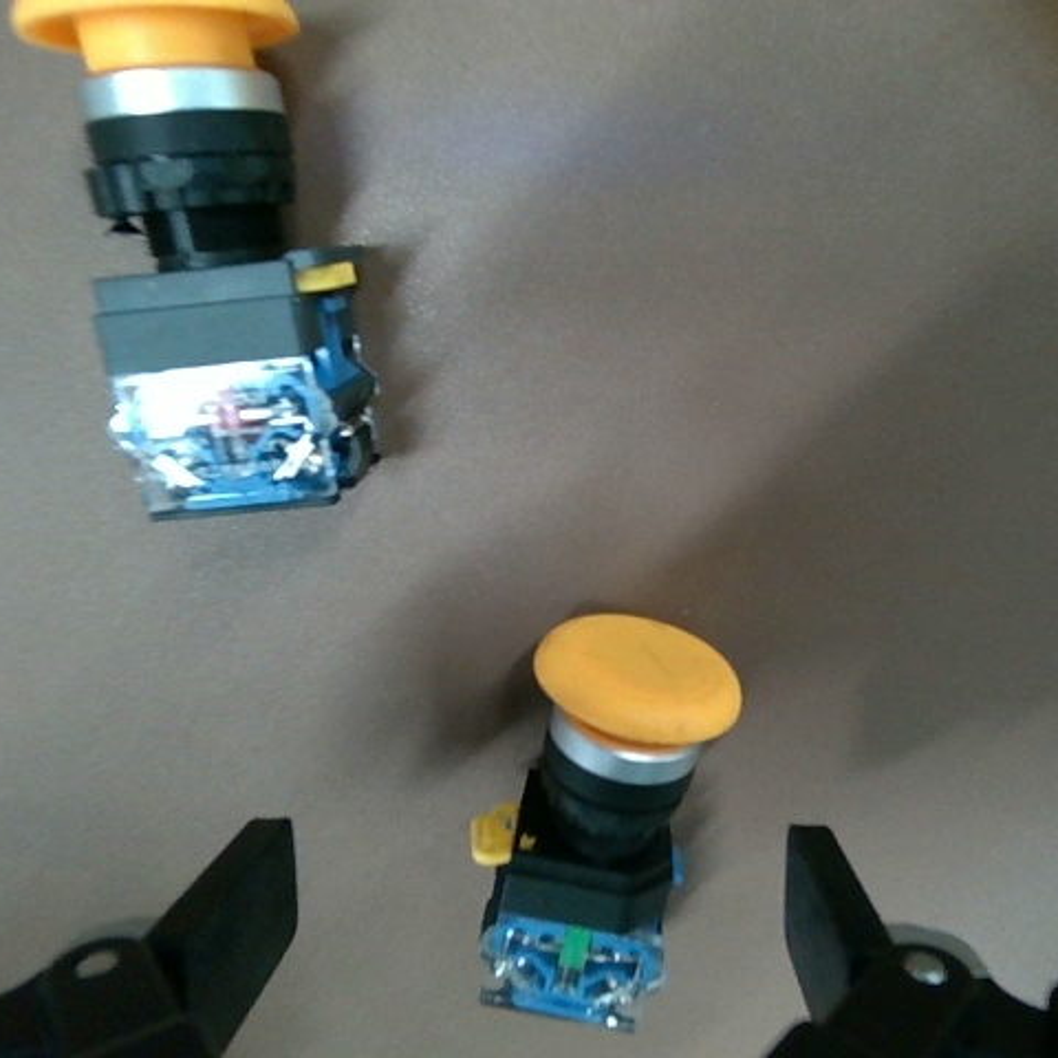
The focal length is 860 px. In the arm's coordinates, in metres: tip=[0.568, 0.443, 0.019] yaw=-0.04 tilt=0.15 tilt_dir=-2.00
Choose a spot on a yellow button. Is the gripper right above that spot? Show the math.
Yellow button: at (596, 827)
Where the gripper would land: (548, 842)
Offset right in the picture ≈ 0.010 m
Offset up in the picture ≈ 0.007 m
Picture right, in the arm's axes = (cos(yaw), sin(yaw)) = (cos(-0.04), sin(-0.04)) = (0.999, -0.040)
Picture up, in the arm's axes = (-sin(yaw), cos(yaw)) = (0.040, 0.999)
Move = offset right * picture right + offset up * picture up = 0.010 * (0.999, -0.040) + 0.007 * (0.040, 0.999) = (0.010, 0.007) m
New position = tip + move = (0.568, 0.443) + (0.010, 0.007) = (0.578, 0.450) m
Distance to move = sqrt(0.010^2 + 0.007^2) = 0.012 m
Lined up (within 0.02 m)? 0.012 < 0.02, so yes
